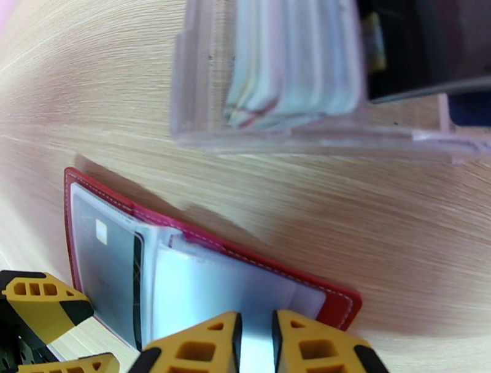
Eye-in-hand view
Say the depth of the red wallet. Report lengths in centimeters. Roughly is fine. -> 9 cm
Relative to the hand, does the red wallet fall on the left or right? -> right
